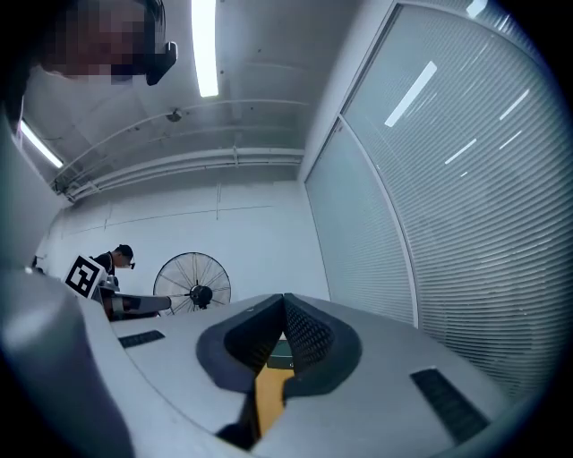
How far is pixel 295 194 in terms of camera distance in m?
2.303

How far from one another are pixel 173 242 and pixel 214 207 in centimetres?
85.4

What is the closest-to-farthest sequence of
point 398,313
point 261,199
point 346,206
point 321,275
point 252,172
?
point 398,313, point 346,206, point 321,275, point 261,199, point 252,172

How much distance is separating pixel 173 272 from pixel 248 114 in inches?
106.43

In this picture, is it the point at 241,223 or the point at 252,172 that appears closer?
the point at 241,223

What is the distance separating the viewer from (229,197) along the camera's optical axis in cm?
216.7

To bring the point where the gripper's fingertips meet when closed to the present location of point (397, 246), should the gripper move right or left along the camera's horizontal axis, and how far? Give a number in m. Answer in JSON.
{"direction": "right", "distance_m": 0.721}

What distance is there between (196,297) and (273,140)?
2876mm

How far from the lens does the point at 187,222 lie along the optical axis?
188.3cm

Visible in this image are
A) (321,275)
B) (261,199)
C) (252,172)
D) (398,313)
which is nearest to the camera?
(398,313)

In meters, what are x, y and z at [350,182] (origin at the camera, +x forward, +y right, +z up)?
(1.123, 0.587, 0.399)

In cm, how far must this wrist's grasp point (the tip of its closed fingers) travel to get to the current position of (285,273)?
173.9

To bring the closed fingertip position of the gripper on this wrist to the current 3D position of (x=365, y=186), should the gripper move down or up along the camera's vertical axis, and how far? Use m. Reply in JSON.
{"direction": "up", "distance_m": 0.366}

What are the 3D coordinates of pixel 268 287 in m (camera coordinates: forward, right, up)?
(1.669, -0.224, -0.801)

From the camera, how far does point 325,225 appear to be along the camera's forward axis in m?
1.626

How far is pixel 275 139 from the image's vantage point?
2.483 m

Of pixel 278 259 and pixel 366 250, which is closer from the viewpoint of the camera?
pixel 366 250

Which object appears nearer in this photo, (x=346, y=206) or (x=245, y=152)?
(x=346, y=206)

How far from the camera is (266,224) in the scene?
202.2 centimetres

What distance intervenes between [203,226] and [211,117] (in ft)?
6.464

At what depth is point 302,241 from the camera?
76.24 inches

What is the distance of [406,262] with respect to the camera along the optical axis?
2.085ft

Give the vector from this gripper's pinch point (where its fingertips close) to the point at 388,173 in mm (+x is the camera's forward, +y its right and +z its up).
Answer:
(632, 688, 406)

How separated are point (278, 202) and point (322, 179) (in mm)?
863

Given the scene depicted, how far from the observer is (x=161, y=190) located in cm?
202.2

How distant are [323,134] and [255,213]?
4.762 feet

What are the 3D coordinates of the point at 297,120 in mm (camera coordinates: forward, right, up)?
(2038, 218, 1879)
